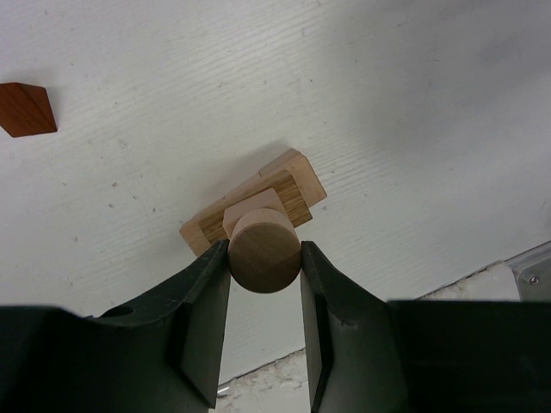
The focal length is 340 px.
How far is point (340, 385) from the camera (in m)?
0.065
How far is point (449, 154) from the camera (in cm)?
25.6
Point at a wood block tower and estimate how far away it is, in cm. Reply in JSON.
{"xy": [288, 185], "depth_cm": 19.0}
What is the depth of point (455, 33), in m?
0.233
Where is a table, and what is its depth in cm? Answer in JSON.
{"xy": [413, 103], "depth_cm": 24.3}
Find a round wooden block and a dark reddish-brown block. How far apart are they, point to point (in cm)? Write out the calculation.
Round wooden block: at (263, 262), depth ≈ 13.2 cm
Dark reddish-brown block: at (26, 109), depth ≈ 20.4 cm
Gap in the image plane ≈ 17.1 cm
Depth gap = 20.4 - 13.2 = 7.2 cm
Straight-line distance = sqrt(gap in the image plane^2 + depth gap^2) = sqrt(17.1^2 + 7.2^2) = 18.6 cm
